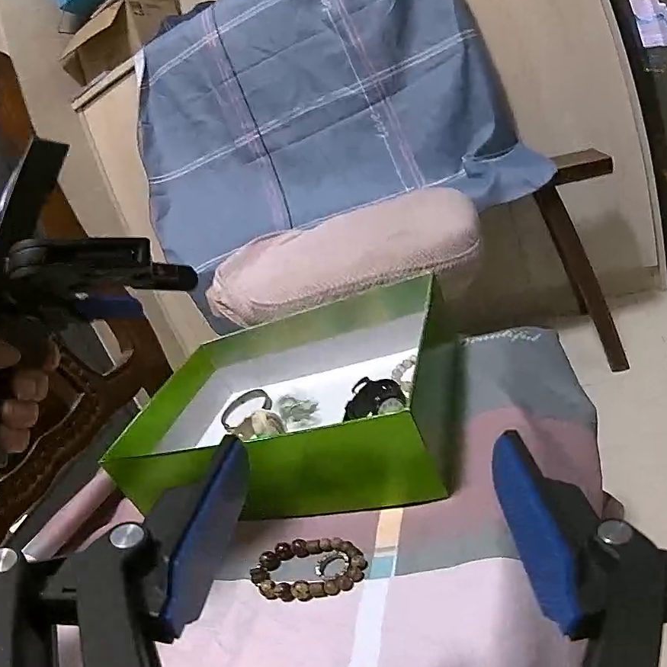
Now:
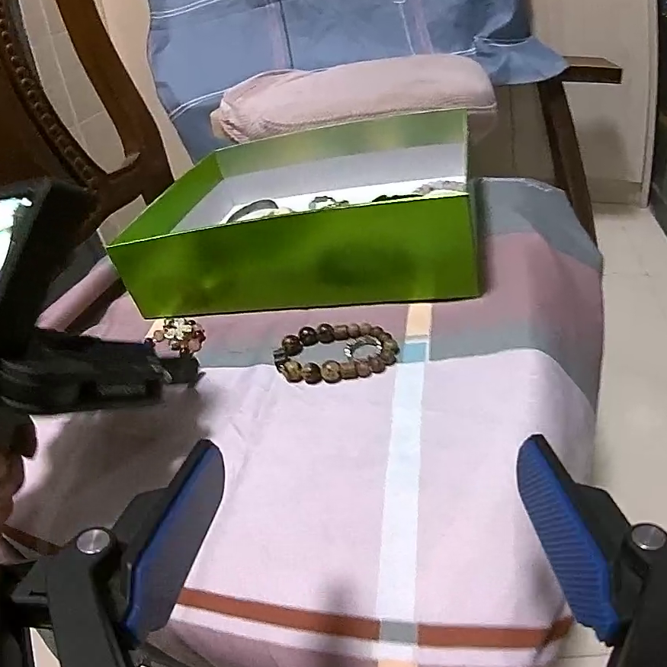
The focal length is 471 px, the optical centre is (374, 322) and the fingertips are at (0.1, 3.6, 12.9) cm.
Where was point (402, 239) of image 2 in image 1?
[371, 448]
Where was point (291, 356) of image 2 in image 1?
[270, 572]
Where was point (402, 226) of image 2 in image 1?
[368, 437]
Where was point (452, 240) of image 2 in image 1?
[416, 445]
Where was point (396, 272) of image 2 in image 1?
[370, 476]
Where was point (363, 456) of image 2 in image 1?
out of view
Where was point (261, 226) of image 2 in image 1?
[242, 445]
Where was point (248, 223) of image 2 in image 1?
[232, 436]
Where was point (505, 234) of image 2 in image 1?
[480, 414]
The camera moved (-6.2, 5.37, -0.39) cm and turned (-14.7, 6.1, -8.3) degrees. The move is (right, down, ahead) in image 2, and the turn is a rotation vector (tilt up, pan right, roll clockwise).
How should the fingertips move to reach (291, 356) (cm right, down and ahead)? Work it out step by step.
Same point in image 1: (270, 572)
Lens distortion: too large to triangulate
Depth ≈ 28.9 cm
Right of the camera = (x - centre x) · depth / focal length = (291 - 374) · 28.9 / 471 = -5.1 cm
Down from the camera = (y - centre y) · depth / focal length = (356 - 322) · 28.9 / 471 = 2.1 cm
From the fingertips = (right, down, depth) - fingertips = (-5.1, 2.1, 28.9) - (0.1, 3.6, 12.9) = (-5.2, -1.5, 16.0) cm
Between the fingers? no
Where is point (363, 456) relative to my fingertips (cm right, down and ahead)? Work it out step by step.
Same point in image 1: out of view, so can't triangulate
Depth ≈ 22.1 cm
Right of the camera ≈ -0.5 cm
Down from the camera ≈ 6.5 cm
From the fingertips = (right, down, depth) - fingertips = (-0.5, 6.5, 22.1) - (0.1, 3.6, 12.9) = (-0.6, 2.9, 9.2) cm
Between the fingers? no
